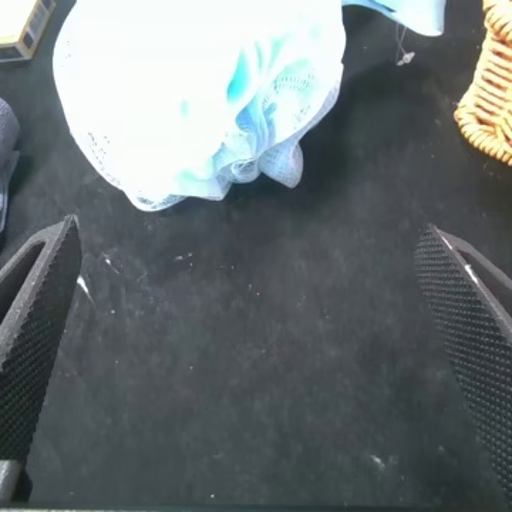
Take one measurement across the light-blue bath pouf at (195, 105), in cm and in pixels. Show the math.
Real span ~ 12.6 cm
Edge pixels: (61, 105), (332, 105)
Span in the image = 332 - 61 = 271 px
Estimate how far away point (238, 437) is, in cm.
19.6
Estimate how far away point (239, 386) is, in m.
0.204
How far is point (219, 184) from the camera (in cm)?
23.0
